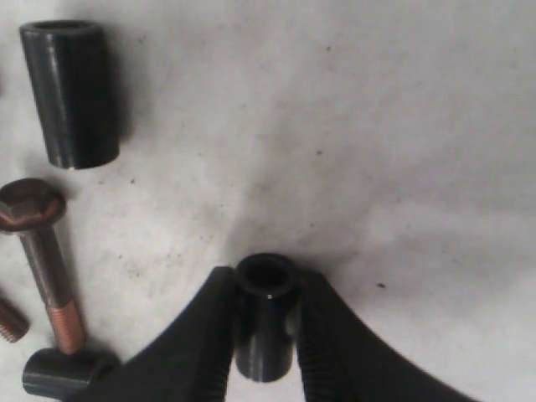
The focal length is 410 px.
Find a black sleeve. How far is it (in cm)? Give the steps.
Pixel: (265, 334)
Endpoints: (266, 382), (268, 254)
Size in pixels = √((268 - 266)² + (382 - 254)²) = 128 px
True size ≈ 3.7 cm
Distance = focal length · true size / size in pixels = 410 · 3.7 / 128 = 11.9 cm
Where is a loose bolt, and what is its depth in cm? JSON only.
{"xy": [46, 259], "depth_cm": 13.5}
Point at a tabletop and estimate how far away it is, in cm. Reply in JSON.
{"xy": [420, 126], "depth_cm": 9.4}
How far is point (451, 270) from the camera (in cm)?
10.8
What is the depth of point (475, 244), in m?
0.10
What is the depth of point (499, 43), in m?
0.08
